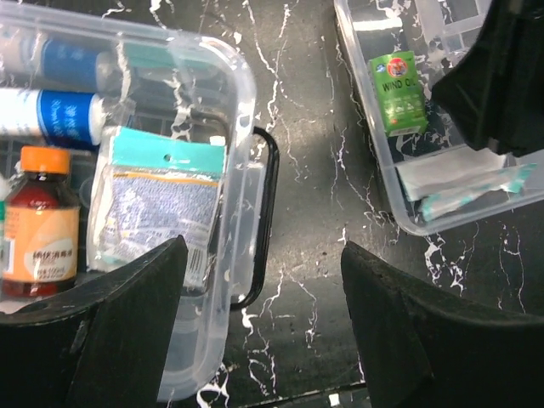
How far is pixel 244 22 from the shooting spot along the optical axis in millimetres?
262

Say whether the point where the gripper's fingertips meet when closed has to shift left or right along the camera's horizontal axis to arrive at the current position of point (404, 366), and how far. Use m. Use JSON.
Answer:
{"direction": "right", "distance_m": 0.036}

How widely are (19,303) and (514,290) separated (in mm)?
400

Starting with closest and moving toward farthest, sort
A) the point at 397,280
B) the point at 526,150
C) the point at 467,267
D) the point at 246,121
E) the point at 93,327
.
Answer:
the point at 93,327
the point at 397,280
the point at 246,121
the point at 526,150
the point at 467,267

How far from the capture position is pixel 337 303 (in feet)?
0.93

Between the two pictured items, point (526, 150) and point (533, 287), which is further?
point (533, 287)

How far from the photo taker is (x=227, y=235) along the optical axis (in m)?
0.15

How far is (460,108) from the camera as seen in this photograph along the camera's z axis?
0.23 metres

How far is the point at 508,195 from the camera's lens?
10.49 inches

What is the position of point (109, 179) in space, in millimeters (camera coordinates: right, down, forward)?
(-109, -19, 230)

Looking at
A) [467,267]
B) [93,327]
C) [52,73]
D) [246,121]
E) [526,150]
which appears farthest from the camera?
[467,267]

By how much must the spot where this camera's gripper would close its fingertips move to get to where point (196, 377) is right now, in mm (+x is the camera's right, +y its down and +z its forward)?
(-30, 60, 3)

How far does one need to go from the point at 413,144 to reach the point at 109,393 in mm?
279

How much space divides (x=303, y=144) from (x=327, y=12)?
0.358 feet

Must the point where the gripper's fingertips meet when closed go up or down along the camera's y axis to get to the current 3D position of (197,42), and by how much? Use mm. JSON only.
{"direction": "up", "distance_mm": 93}

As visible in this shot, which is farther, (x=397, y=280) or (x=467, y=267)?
(x=467, y=267)

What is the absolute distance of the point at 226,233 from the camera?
14.7 cm

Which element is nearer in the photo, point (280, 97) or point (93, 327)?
point (93, 327)

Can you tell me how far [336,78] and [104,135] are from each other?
0.18m

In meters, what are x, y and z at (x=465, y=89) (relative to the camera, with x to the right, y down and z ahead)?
(0.134, -0.079, 0.221)

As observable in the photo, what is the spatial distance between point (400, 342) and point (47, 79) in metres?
0.28

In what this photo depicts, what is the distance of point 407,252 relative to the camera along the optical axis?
0.29 meters

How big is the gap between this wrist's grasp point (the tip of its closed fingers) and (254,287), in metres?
0.14

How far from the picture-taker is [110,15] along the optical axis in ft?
0.82

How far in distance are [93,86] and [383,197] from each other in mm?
242

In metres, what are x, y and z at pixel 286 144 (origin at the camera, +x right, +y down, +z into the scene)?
(0.017, -0.051, 0.272)

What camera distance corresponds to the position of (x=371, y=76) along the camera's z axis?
0.26 m
